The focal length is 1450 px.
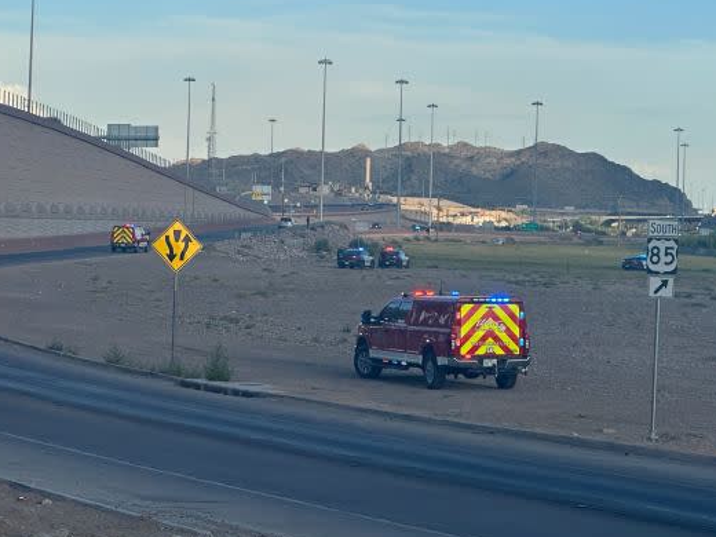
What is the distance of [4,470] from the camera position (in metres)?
17.2

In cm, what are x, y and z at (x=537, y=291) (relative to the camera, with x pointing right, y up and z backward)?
(843, -106, -6849)

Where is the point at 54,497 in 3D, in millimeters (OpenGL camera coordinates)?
(-3109, -2346, -14900)

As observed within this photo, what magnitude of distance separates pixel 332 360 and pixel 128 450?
2044 cm

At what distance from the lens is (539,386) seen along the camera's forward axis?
111 feet

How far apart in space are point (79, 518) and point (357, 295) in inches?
2057

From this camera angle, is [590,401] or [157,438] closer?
[157,438]

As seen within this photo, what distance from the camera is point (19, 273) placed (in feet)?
234

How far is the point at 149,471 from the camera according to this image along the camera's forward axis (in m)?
17.9

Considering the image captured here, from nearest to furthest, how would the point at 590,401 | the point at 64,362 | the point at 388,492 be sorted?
1. the point at 388,492
2. the point at 590,401
3. the point at 64,362

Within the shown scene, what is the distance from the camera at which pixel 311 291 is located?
67.9 m

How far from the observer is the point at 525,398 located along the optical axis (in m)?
31.0

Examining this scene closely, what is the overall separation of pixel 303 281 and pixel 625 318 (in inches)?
933

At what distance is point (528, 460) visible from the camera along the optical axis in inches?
830

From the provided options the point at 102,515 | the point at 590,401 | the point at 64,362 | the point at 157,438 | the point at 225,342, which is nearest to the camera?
the point at 102,515

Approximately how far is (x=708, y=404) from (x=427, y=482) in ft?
44.6

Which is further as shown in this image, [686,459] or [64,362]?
[64,362]

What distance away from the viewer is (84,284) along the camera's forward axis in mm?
68838

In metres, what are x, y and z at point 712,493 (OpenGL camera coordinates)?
(4.41, -2.80, -18.35)

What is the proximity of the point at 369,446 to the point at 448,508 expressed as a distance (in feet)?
19.4

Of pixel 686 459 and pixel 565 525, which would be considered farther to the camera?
pixel 686 459

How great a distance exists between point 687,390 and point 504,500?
17232mm

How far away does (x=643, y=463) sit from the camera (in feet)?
70.1
